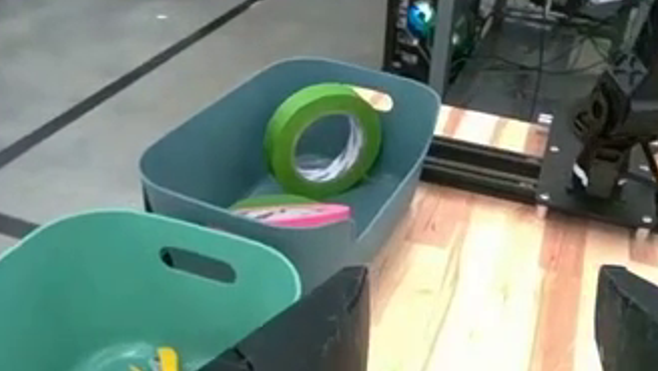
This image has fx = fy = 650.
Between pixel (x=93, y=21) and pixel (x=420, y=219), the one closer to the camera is pixel (x=420, y=219).
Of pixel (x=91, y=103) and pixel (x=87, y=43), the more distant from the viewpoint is pixel (x=87, y=43).
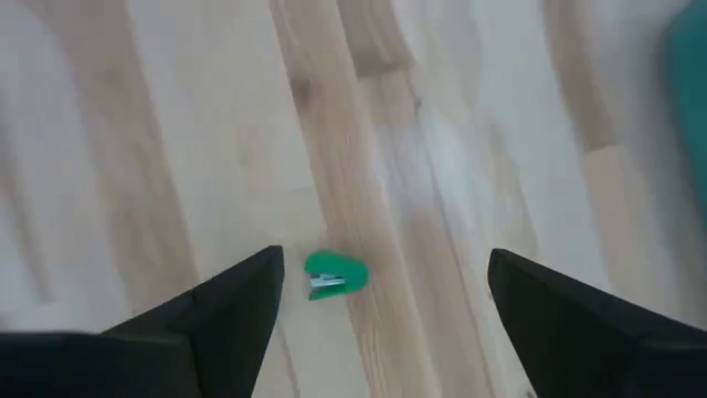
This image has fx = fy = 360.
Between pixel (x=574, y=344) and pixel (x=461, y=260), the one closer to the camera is pixel (x=574, y=344).
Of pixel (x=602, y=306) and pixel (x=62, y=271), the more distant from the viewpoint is pixel (x=62, y=271).
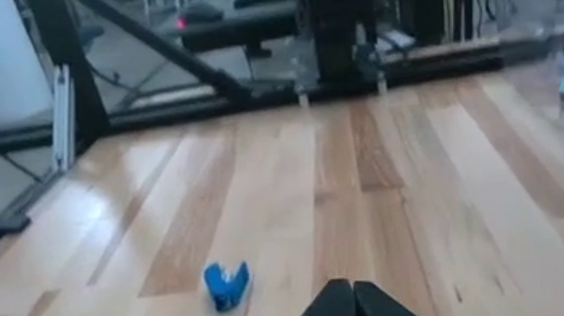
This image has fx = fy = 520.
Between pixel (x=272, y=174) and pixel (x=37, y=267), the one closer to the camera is pixel (x=37, y=267).
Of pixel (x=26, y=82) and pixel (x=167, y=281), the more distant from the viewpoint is pixel (x=26, y=82).
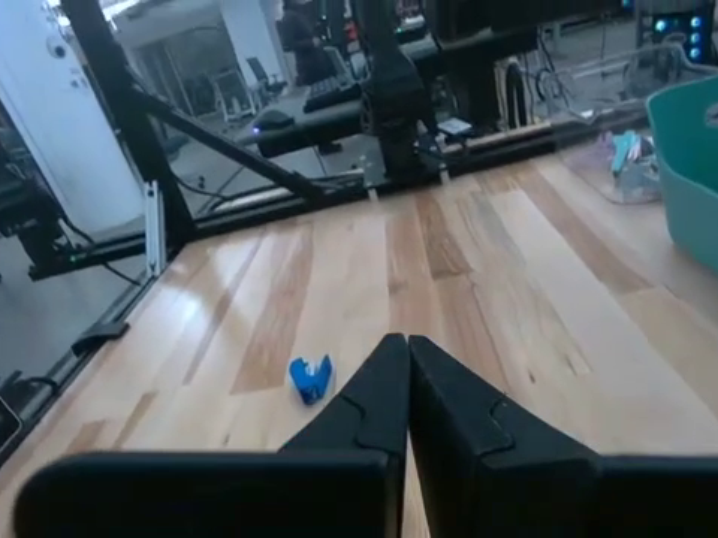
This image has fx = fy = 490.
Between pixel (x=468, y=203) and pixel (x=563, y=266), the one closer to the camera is pixel (x=563, y=266).
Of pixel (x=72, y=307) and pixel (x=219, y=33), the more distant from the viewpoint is pixel (x=219, y=33).
